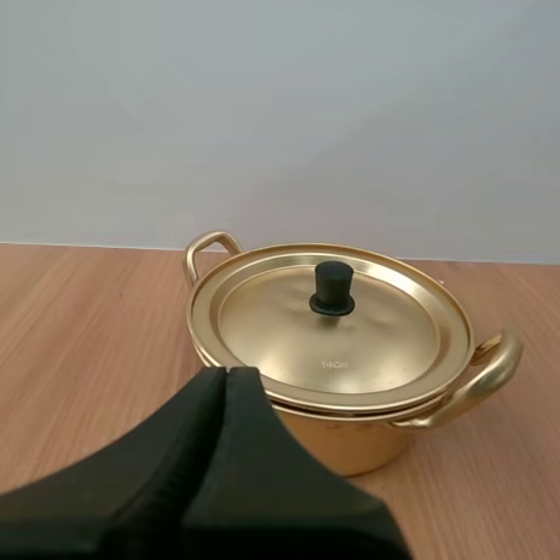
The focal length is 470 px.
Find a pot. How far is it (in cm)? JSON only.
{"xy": [367, 357], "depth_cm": 24.5}
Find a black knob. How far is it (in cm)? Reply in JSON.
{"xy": [333, 300], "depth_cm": 27.1}
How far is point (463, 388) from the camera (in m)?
0.222
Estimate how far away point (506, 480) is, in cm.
26.7
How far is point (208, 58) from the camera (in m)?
0.409
